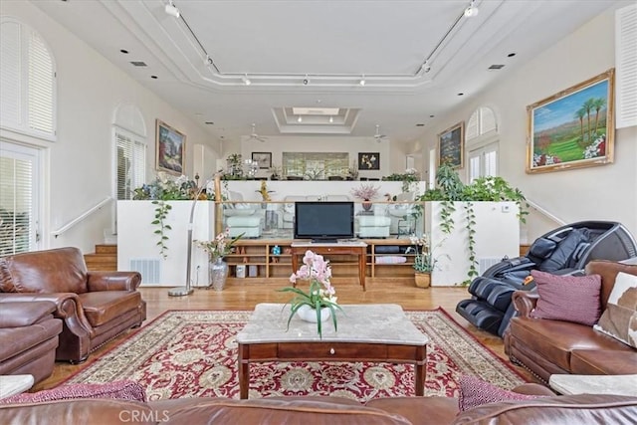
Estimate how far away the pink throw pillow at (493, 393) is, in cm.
82.4
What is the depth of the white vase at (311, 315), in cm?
227.7
